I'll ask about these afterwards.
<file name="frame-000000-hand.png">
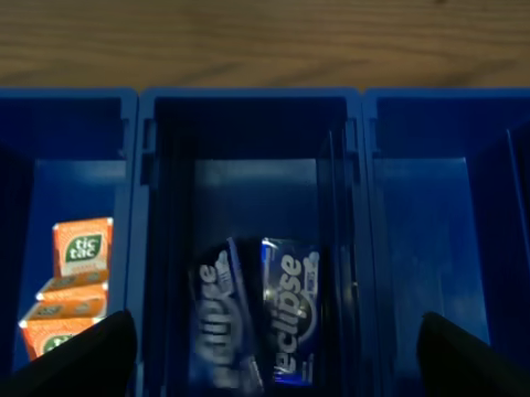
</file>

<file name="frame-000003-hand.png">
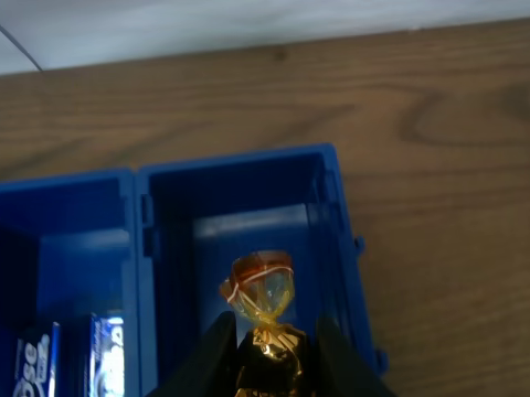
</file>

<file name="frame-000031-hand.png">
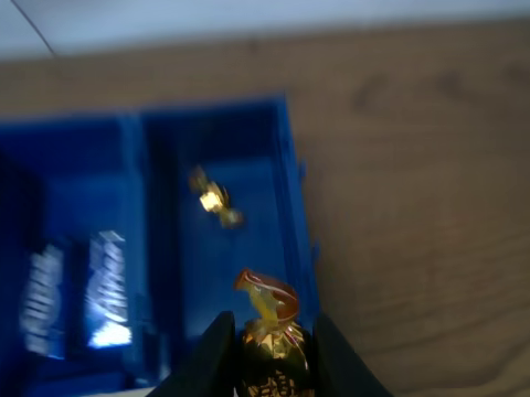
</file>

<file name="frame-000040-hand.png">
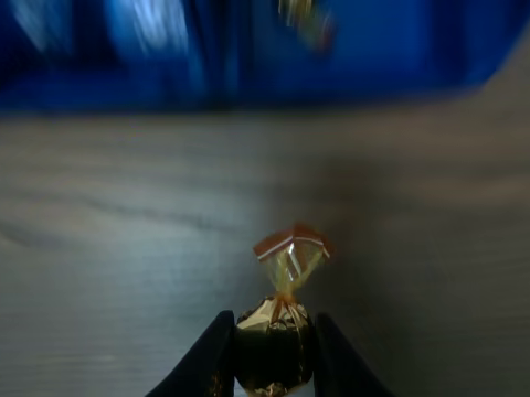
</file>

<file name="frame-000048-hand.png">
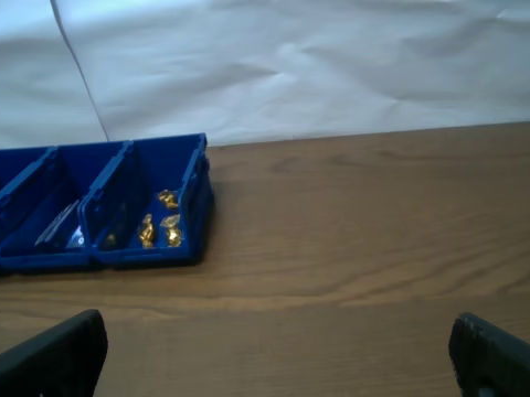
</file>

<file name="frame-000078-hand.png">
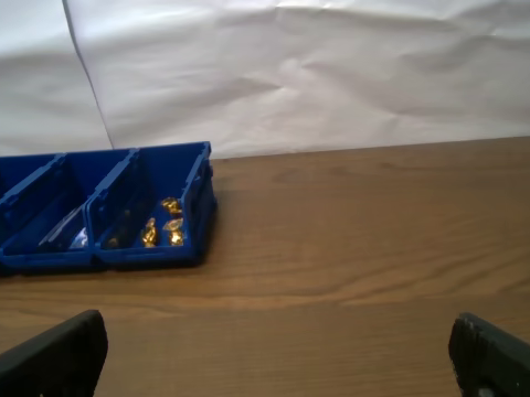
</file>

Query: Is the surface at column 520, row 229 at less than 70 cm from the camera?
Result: yes
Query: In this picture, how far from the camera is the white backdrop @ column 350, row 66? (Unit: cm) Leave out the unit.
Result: 54.7
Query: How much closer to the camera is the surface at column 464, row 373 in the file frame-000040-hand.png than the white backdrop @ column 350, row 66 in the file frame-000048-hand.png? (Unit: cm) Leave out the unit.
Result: 37.5
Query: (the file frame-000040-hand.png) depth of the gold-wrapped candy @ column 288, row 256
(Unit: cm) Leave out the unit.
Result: 9.4
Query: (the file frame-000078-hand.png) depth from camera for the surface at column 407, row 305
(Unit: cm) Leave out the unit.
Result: 31.2
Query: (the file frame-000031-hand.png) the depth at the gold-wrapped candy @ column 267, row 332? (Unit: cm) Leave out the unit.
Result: 8.0
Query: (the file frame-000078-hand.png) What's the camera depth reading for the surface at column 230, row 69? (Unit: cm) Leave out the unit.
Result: 55.4
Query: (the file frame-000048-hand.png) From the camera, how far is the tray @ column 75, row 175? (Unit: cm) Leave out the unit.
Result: 49.5
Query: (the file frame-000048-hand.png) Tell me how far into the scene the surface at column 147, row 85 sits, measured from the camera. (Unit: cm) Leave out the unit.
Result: 56.1
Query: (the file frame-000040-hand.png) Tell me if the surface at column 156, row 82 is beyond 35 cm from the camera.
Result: no
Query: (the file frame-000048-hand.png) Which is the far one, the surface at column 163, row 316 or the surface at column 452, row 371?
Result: surface at column 163, row 316
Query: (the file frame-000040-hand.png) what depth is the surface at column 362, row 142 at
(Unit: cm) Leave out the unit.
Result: 17.5
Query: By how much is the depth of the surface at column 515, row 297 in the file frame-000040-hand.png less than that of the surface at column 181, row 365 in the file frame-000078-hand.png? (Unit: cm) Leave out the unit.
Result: 11.8
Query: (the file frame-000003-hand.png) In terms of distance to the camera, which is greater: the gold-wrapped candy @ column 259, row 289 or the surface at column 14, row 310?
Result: surface at column 14, row 310
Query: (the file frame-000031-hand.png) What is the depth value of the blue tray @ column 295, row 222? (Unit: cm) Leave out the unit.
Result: 20.6
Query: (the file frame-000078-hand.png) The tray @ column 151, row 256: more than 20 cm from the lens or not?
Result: yes
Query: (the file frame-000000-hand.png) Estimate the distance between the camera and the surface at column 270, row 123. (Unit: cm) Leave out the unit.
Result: 18.6
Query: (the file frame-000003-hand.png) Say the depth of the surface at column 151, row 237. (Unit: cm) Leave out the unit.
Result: 17.0
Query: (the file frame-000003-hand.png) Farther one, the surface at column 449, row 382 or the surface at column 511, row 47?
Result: surface at column 511, row 47
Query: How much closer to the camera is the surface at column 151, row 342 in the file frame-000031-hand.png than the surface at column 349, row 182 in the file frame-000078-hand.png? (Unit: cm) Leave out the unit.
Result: 32.2
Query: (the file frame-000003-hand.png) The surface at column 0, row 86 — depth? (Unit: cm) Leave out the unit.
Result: 28.9
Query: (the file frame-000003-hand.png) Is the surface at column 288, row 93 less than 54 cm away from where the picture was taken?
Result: yes
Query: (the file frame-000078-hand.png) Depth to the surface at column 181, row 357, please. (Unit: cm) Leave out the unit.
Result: 29.1
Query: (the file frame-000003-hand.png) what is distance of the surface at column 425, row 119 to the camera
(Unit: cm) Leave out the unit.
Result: 28.1
